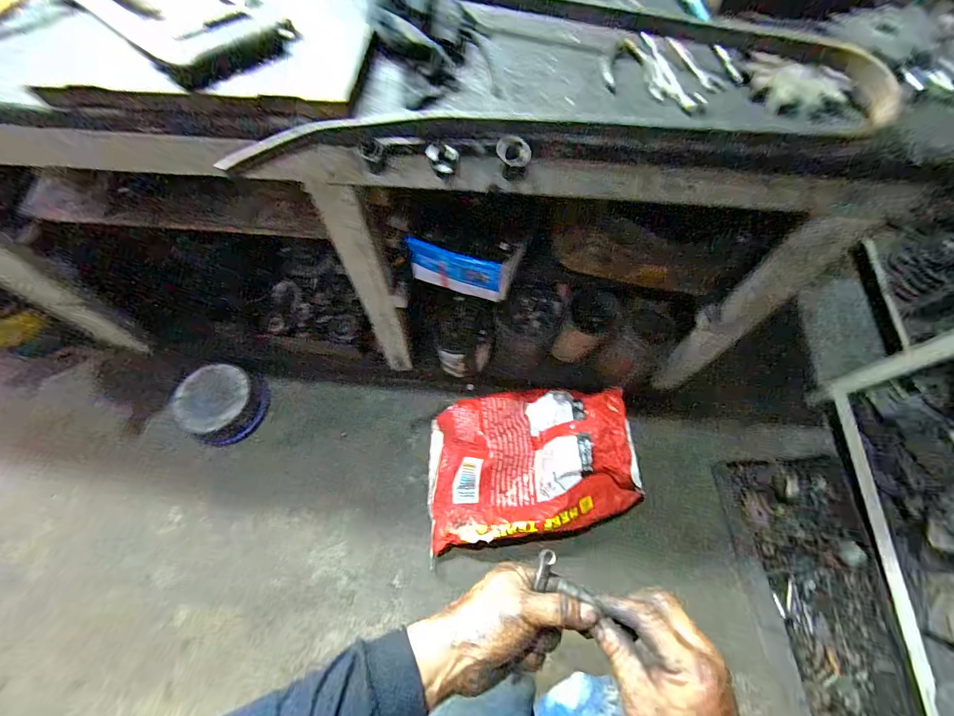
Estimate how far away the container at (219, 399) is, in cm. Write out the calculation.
Opposite edges: (168, 404), (270, 404)
Real span ~ 28.6 cm
Span in the image = 270 - 168 = 102 px
Focal length ~ 400 px
Distance = focal length * real span / span in the image = 400 * 28.6 / 102 = 112.2 cm
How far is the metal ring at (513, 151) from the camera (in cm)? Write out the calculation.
Opposite edges: (495, 151), (532, 151)
Real span ~ 4.0 cm
Span in the image = 532 - 495 = 37 px
Distance = focal length * real span / span in the image = 400 * 4.0 / 37 = 43.2 cm
